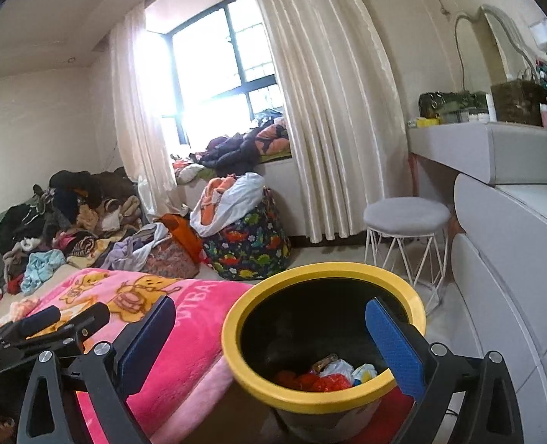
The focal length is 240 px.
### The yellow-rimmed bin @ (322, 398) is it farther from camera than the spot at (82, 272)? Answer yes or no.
no

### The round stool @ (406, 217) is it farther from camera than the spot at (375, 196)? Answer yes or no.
no

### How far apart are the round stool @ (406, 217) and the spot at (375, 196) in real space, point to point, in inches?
Around 23.3 in, point to point.

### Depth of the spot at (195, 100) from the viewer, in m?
2.355 m or so.

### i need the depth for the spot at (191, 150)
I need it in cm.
The camera is 222.8 cm from the spot at (191, 150).

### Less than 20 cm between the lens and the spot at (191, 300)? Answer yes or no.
no

